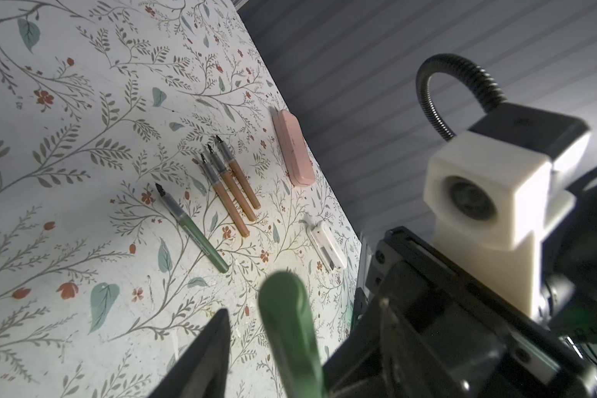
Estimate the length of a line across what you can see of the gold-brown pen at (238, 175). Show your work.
True span: about 12.0 cm
Edges: (216, 136), (258, 208)
Span in pixels = sqrt((258 - 216)^2 + (208 - 136)^2) = 83 px
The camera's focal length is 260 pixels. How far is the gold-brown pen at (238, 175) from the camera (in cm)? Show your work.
Distance from the camera = focal length * true span / span in pixels = 260 * 12.0 / 83 = 37.6 cm
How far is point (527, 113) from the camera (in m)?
0.086
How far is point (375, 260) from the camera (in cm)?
15.1
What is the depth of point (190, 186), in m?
0.317
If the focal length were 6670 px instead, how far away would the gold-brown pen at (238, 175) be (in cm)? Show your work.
Distance from the camera = focal length * true span / span in pixels = 6670 * 12.0 / 83 = 964.3 cm
